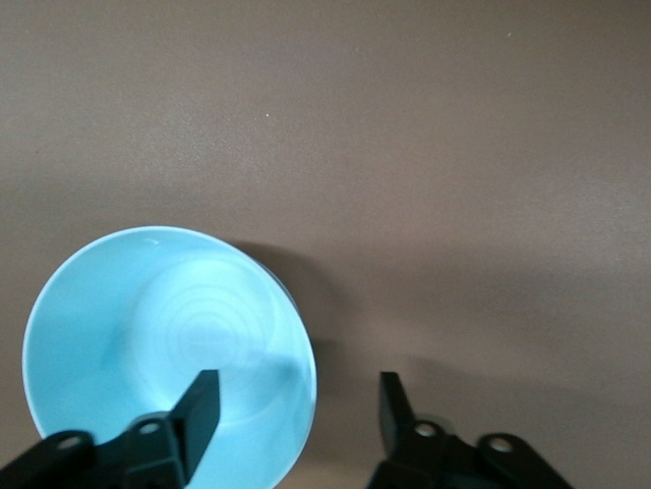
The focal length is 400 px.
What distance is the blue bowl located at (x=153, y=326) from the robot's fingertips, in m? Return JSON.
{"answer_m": 0.083}
